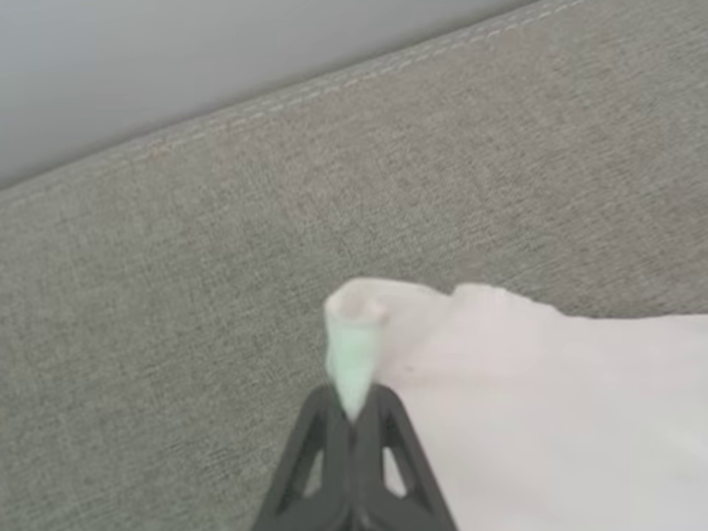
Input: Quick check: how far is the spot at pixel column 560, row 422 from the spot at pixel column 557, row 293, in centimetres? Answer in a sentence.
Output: The distance separating the spot at pixel column 560, row 422 and the spot at pixel column 557, row 293 is roughly 3.9 centimetres.
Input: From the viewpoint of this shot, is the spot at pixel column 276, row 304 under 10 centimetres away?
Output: no
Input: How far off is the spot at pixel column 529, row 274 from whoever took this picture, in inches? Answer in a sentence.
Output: The camera is separated from the spot at pixel column 529, row 274 by 7.6 inches.
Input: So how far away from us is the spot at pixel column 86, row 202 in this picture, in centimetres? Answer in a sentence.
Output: The distance from the camera to the spot at pixel column 86, row 202 is 20.1 centimetres.
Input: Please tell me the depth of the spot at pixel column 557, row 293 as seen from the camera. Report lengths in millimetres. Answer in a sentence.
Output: The distance from the camera to the spot at pixel column 557, row 293 is 190 millimetres.
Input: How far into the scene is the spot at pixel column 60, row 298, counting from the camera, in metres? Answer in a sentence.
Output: From the viewpoint of this photo, the spot at pixel column 60, row 298 is 0.190 metres away.
